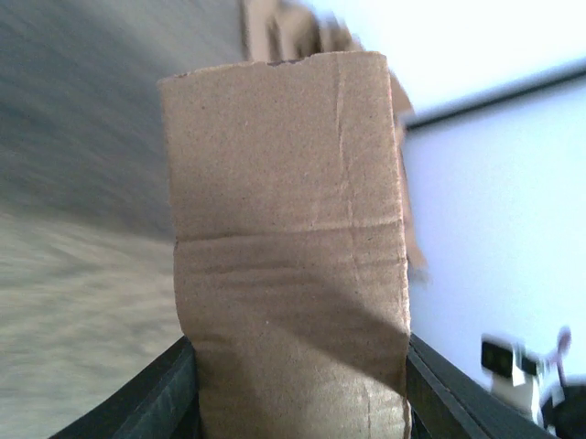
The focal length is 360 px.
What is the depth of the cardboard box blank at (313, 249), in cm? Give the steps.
Real size ≈ 5.1 cm
Edge pixels: (174, 260), (404, 243)
Size in the image = sqrt((404 - 174)^2 + (260 - 243)^2) = 231 px
Distance = focal length * real size / size in the image = 360 * 5.1 / 231 = 7.9 cm
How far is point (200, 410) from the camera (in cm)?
6.4
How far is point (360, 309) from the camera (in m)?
0.078
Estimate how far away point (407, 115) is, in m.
0.898
